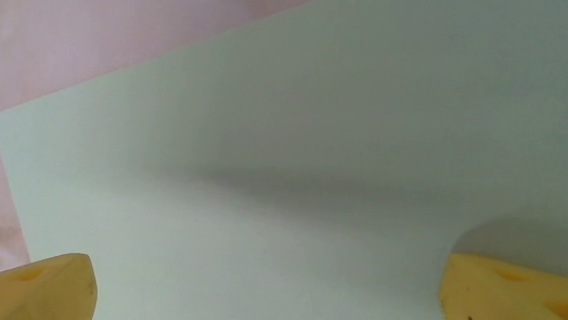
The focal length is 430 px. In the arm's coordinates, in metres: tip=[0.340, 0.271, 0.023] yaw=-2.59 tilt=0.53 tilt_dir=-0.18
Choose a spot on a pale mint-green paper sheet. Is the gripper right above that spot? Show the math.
Pale mint-green paper sheet: at (269, 187)
Going straight down, the gripper lands at: (291, 251)
Gap right in the image ≈ -0.005 m
Gap up in the image ≈ 0.016 m
Image right, in the arm's axes = (cos(yaw), sin(yaw)) = (cos(-2.59), sin(-2.59)) = (-0.852, -0.524)
Image up, in the arm's axes = (-sin(yaw), cos(yaw)) = (0.524, -0.852)
Move = gap right · image right + gap up · image up = -0.005 · (-0.852, -0.524) + 0.016 · (0.524, -0.852) = (0.013, -0.011) m
Target = tip + move = (0.340, 0.271) + (0.013, -0.011) = (0.353, 0.260) m
Length of the move = √(0.013² + (-0.011)²) = 0.017 m
Lined up (within 0.02 m)? 0.017 < 0.02, so yes
